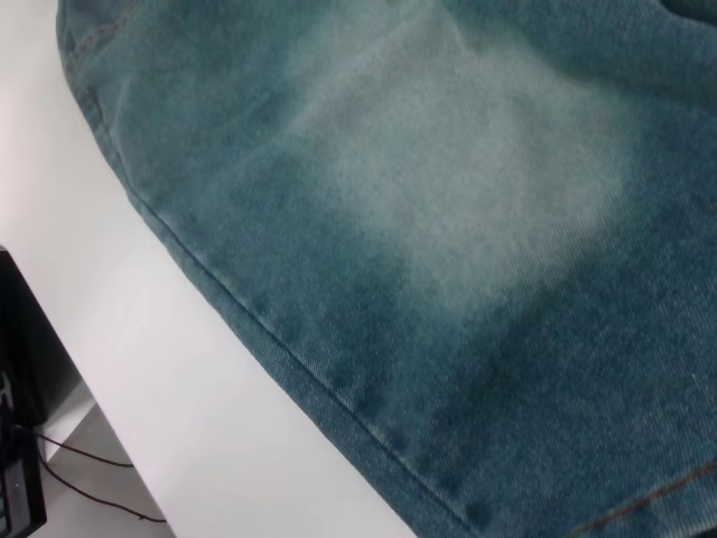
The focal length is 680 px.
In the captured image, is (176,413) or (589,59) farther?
(176,413)

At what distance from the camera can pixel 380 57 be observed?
274 mm

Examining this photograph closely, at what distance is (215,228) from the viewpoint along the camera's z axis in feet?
0.984

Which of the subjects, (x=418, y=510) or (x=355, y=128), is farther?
(x=355, y=128)

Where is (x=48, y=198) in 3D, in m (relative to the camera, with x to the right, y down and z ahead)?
(-0.181, -0.041, 0.391)

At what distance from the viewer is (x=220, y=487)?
265 millimetres

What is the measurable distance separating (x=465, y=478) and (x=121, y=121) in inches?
10.45

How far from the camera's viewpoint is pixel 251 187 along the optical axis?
0.970ft

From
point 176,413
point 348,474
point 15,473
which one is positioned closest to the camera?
point 348,474

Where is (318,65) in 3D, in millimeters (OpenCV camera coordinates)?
(-20, -88, 293)

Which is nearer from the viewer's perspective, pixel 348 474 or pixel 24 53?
pixel 348 474

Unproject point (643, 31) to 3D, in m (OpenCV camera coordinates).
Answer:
(0.084, -0.072, 0.206)

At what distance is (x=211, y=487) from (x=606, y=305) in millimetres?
166

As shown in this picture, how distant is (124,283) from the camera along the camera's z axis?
33.3cm

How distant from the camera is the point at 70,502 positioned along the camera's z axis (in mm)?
699

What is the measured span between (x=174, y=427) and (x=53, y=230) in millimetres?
158

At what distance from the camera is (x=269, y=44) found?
315 mm

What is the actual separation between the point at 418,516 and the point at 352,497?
3.1cm

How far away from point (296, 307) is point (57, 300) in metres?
0.169

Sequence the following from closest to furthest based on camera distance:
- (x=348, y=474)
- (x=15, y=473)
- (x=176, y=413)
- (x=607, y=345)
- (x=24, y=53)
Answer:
(x=607, y=345)
(x=348, y=474)
(x=176, y=413)
(x=24, y=53)
(x=15, y=473)

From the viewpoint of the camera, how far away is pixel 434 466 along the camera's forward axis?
20.9 centimetres

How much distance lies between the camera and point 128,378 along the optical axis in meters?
0.313

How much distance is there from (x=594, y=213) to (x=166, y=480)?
19.8cm
